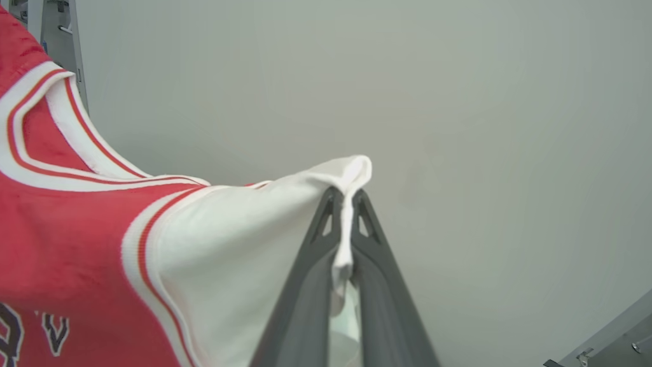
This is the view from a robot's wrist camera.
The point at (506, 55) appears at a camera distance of 36.6cm.
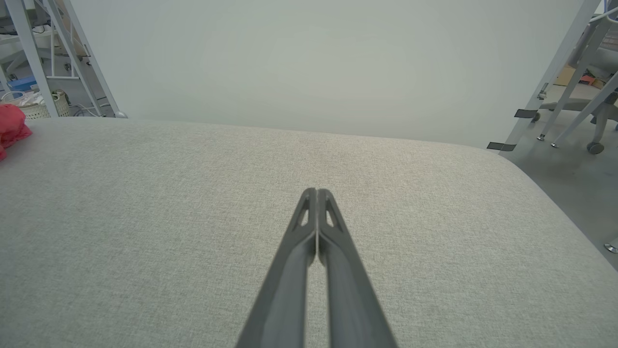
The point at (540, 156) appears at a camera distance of 119.8cm.
